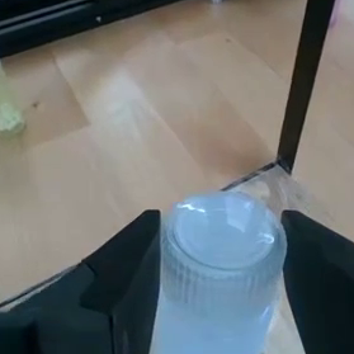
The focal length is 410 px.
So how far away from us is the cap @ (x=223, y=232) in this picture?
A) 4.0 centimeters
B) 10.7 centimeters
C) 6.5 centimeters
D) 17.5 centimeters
B

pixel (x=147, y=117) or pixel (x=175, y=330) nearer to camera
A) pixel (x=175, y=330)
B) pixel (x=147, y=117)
A

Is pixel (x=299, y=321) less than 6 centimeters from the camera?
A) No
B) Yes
A

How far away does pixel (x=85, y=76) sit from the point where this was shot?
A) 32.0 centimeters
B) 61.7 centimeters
A

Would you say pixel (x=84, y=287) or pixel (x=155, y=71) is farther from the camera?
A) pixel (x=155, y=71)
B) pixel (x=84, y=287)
A

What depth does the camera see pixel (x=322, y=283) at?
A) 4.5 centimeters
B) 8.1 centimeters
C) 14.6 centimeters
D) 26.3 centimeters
B

